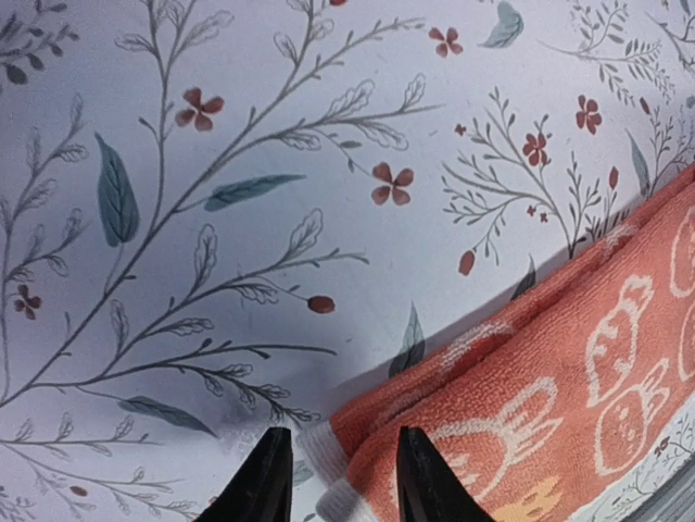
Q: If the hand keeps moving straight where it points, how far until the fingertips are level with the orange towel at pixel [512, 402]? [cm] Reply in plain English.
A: Along where the gripper points, the separation between its tips and the orange towel at pixel [512, 402] is 1.1 cm.
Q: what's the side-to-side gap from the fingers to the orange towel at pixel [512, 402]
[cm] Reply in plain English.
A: The lateral offset of the orange towel at pixel [512, 402] from the gripper fingertips is 5.3 cm right.
